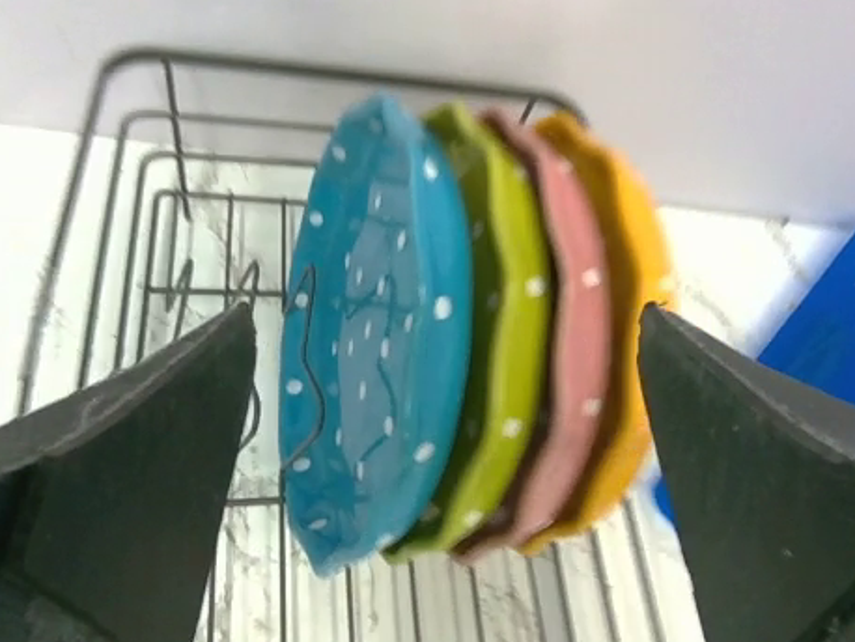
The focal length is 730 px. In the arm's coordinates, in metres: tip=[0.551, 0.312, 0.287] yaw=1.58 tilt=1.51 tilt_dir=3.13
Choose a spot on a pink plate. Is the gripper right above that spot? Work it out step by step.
Pink plate: pixel (551, 469)
Going straight down, the gripper lands at: (326, 542)
Error right in the picture ~ 0.067 m
Error up in the picture ~ 0.010 m
Picture right, in the arm's axes = (cos(yaw), sin(yaw)) = (cos(1.58), sin(1.58)) = (-0.009, 1.000)
Picture up, in the arm's axes = (-sin(yaw), cos(yaw)) = (-1.000, -0.009)
Move = error right * picture right + error up * picture up = 0.067 * (-0.009, 1.000) + 0.010 * (-1.000, -0.009) = (-0.011, 0.067) m
Goal = tip + move = (0.551, 0.312) + (-0.011, 0.067) = (0.540, 0.379) m
Distance to move = sqrt((-0.011)**2 + 0.067**2) = 0.068 m
Lined up (within 0.02 m)? 0.068 >= 0.02, so no
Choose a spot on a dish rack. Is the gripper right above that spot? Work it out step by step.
Dish rack: pixel (198, 152)
Going straight down, the gripper lands at: (326, 542)
Error right in the picture ~ -0.097 m
Error up in the picture ~ 0.238 m
Picture right, in the arm's axes = (cos(yaw), sin(yaw)) = (cos(1.58), sin(1.58)) = (-0.009, 1.000)
Picture up, in the arm's axes = (-sin(yaw), cos(yaw)) = (-1.000, -0.009)
Move = error right * picture right + error up * picture up = -0.097 * (-0.009, 1.000) + 0.238 * (-1.000, -0.009) = (-0.237, -0.099) m
Goal = tip + move = (0.551, 0.312) + (-0.237, -0.099) = (0.314, 0.213) m
Distance to move = sqrt((-0.237)**2 + (-0.099)**2) = 0.257 m
Lined up (within 0.02 m)? 0.257 >= 0.02, so no
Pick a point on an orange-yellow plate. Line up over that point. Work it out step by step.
Orange-yellow plate: pixel (637, 251)
Going straight down, the gripper lands at: (326, 542)
Error right in the picture ~ 0.089 m
Error up in the picture ~ 0.078 m
Picture right, in the arm's axes = (cos(yaw), sin(yaw)) = (cos(1.58), sin(1.58)) = (-0.009, 1.000)
Picture up, in the arm's axes = (-sin(yaw), cos(yaw)) = (-1.000, -0.009)
Move = error right * picture right + error up * picture up = 0.089 * (-0.009, 1.000) + 0.078 * (-1.000, -0.009) = (-0.079, 0.088) m
Goal = tip + move = (0.551, 0.312) + (-0.079, 0.088) = (0.472, 0.400) m
Distance to move = sqrt((-0.079)**2 + 0.088**2) = 0.118 m
Lined up before moving (within 0.02 m)? 0.118 >= 0.02, so no
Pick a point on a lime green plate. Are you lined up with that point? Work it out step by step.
Lime green plate: pixel (514, 301)
Going straight down, the gripper lands at: (326, 542)
Error right in the picture ~ 0.042 m
Error up in the picture ~ 0.053 m
Picture right, in the arm's axes = (cos(yaw), sin(yaw)) = (cos(1.58), sin(1.58)) = (-0.009, 1.000)
Picture up, in the arm's axes = (-sin(yaw), cos(yaw)) = (-1.000, -0.009)
Move = error right * picture right + error up * picture up = 0.042 * (-0.009, 1.000) + 0.053 * (-1.000, -0.009) = (-0.053, 0.042) m
Goal = tip + move = (0.551, 0.312) + (-0.053, 0.042) = (0.498, 0.354) m
Distance to move = sqrt((-0.053)**2 + 0.042**2) = 0.068 m
Lined up (within 0.02 m)? 0.068 >= 0.02, so no
